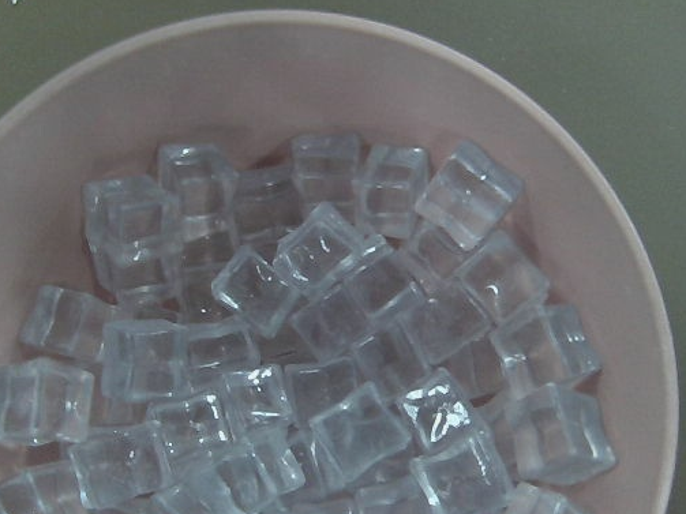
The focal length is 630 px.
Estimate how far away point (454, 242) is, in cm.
20.5
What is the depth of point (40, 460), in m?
0.19
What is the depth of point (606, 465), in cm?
18.3
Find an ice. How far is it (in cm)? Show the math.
Pixel: (37, 400)
Edges: (32, 445), (41, 358)
Size in pixels = √((41 − 32)² + (445 − 358)²) = 87 px
Actual size ≈ 2.5 cm
Depth = focal length × actual size ÷ size in pixels = 630 × 2.5 ÷ 87 = 18.1 cm
